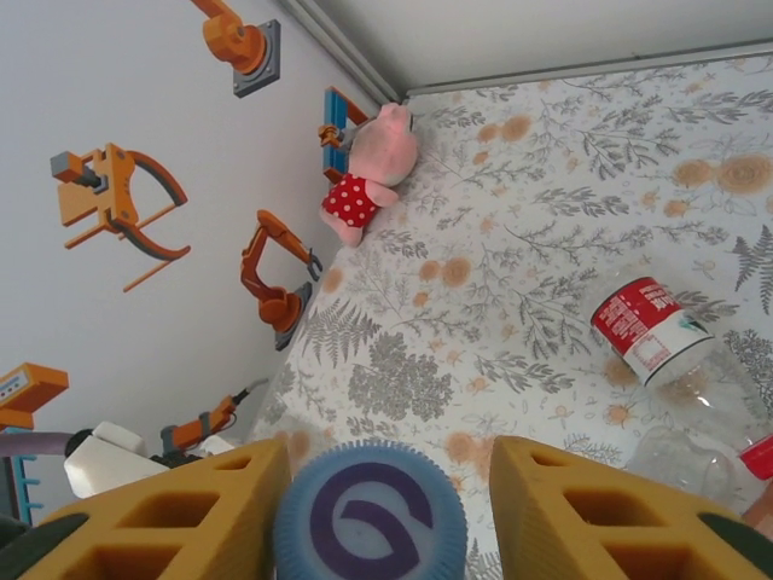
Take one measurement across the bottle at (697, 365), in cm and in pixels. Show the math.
Real size ≈ 6.7 cm
Edge pixels: (660, 400), (723, 342)
Size in the image = √((723 − 660)² + (400 − 342)²) = 86 px
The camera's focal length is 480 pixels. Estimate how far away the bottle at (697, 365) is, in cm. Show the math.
Depth = focal length × real size / size in the image = 480 × 6.7 / 86 = 37.4 cm
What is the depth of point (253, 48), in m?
0.659
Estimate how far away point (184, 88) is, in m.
0.610
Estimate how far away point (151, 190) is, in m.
0.608
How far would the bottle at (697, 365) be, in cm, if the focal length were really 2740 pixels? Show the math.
Depth = focal length × real size / size in the image = 2740 × 6.7 / 86 = 213.5 cm
